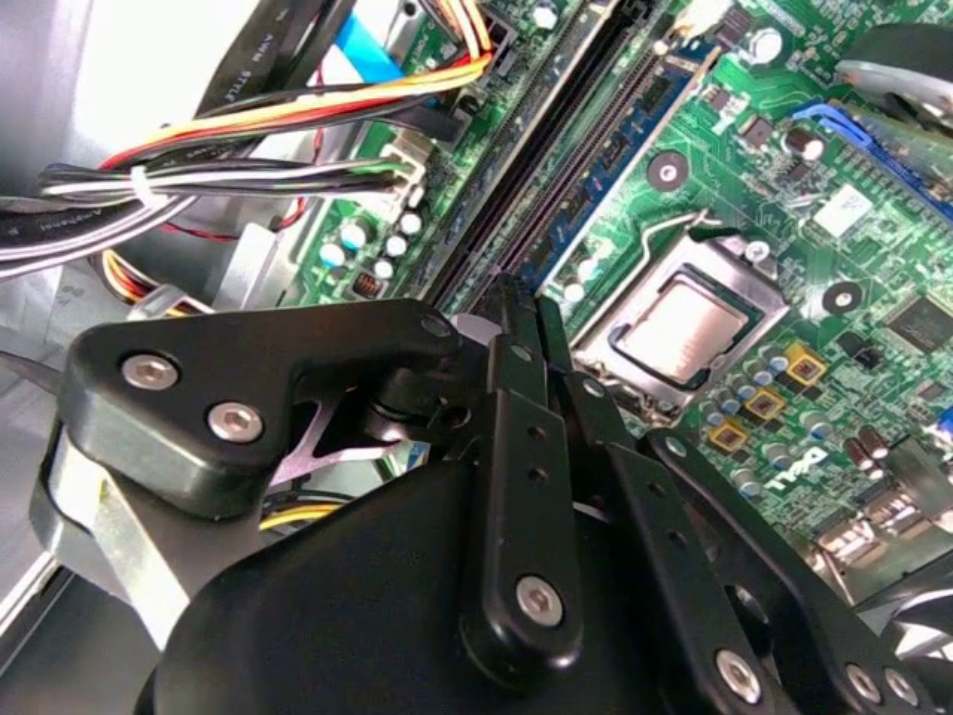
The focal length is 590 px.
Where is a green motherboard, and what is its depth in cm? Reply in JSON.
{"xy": [687, 152], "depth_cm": 16.9}
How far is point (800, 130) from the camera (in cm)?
16.2
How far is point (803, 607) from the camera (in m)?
0.091
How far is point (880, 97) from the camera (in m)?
0.132
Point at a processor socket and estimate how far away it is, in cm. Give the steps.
Position in the image: (676, 326)
Edges: (614, 379), (750, 265)
Size in pixels = sqrt((750 - 614)**2 + (379 - 265)**2) = 177 px
Real size ~ 5.7 cm
Distance from the camera = focal length * real size / size in pixels = 590 * 5.7 / 177 = 19.0 cm
